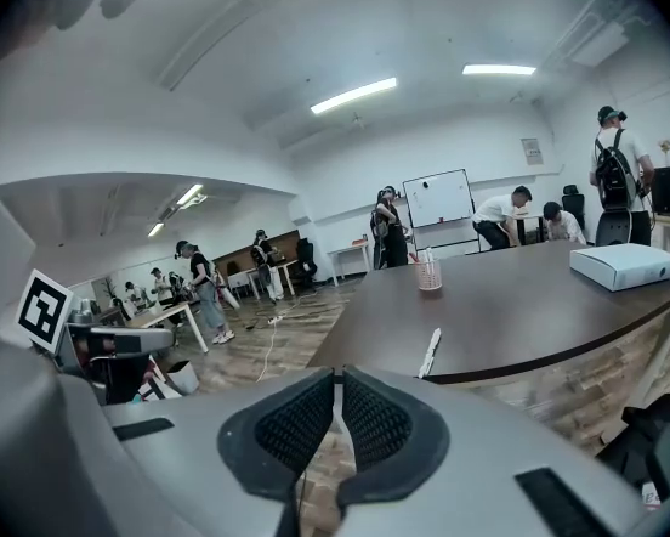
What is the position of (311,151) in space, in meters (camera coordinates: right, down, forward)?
(-0.514, -2.542, 3.608)

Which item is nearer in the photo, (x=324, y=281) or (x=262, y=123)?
(x=262, y=123)

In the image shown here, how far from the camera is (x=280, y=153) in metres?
3.351

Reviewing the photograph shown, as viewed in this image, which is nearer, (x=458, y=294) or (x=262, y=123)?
(x=458, y=294)

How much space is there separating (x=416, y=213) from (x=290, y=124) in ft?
9.298

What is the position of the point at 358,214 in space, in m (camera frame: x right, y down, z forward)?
(0.483, -1.113, 3.686)

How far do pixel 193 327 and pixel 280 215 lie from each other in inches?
120.13

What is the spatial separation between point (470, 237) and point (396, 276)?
3136 mm

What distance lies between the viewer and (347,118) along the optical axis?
9.604 ft

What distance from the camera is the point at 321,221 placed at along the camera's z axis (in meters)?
3.977

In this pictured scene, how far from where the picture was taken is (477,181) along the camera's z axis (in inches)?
106.09

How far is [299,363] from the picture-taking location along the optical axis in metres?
1.495

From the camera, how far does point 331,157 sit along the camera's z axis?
11.522 ft

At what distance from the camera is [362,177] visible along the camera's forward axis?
3.424m

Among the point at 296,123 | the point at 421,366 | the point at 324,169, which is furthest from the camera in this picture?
the point at 324,169

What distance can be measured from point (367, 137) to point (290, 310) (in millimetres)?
3562

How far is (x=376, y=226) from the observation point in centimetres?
236.5

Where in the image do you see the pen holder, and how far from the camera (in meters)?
(427,272), 0.567 meters
